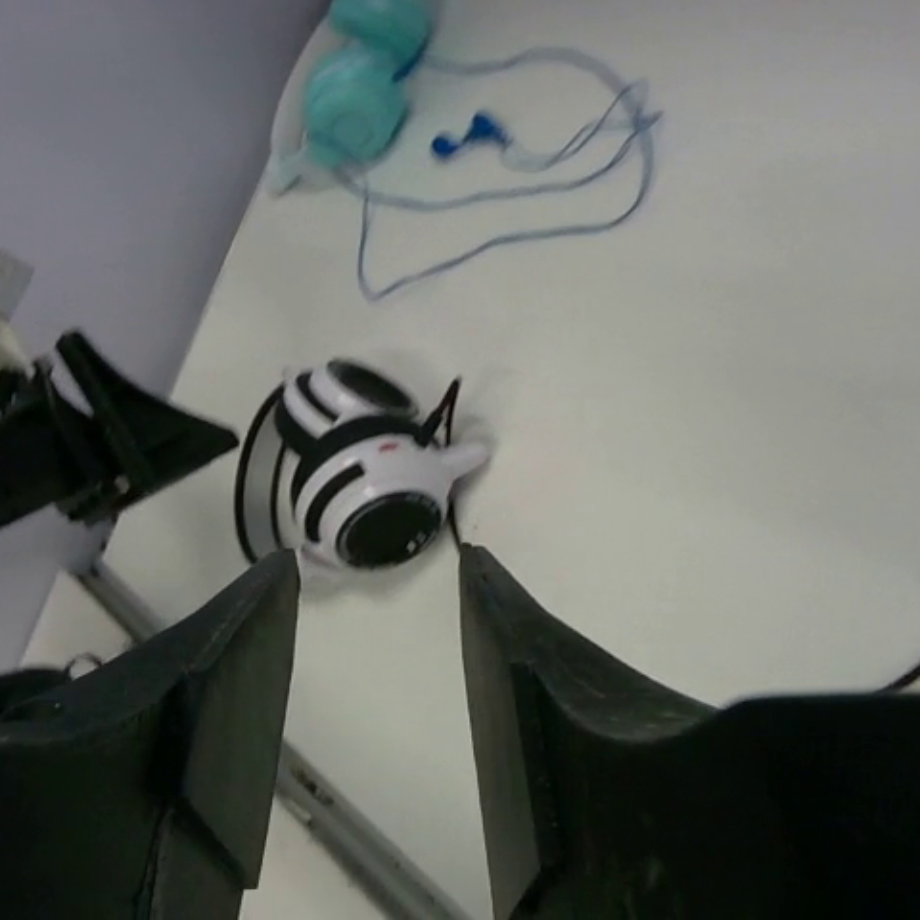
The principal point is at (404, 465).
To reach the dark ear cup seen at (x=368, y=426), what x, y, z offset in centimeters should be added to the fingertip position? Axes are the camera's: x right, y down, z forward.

(-1.5, -4.2, 29.0)

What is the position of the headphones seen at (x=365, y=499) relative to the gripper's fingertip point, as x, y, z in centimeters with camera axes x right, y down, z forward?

(-1.6, 0.0, 27.2)

